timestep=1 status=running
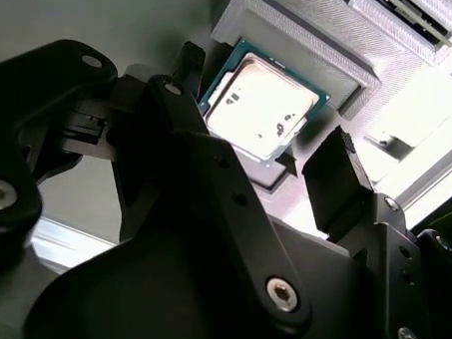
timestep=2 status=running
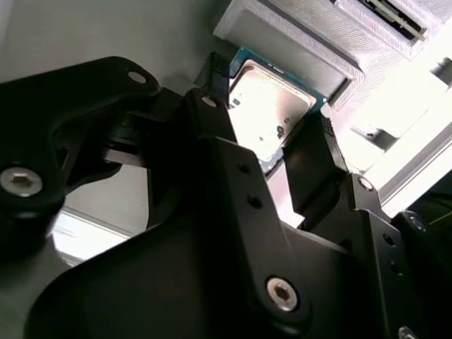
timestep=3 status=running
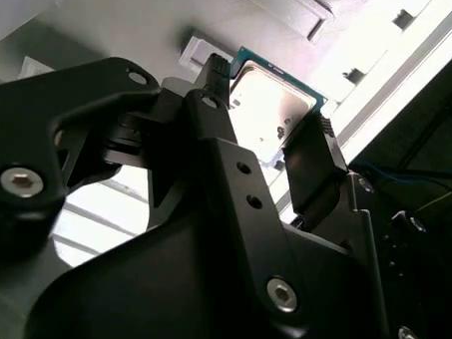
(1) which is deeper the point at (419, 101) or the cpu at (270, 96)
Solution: I think the point at (419, 101).
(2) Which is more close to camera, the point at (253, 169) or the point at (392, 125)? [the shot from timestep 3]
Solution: Should be the point at (253, 169).
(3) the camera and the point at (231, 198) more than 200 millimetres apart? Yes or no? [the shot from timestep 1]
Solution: no
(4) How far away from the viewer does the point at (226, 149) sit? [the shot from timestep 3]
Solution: The depth is 94 millimetres.
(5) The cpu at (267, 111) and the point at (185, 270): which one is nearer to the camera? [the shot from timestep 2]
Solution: The closer one is the point at (185, 270).
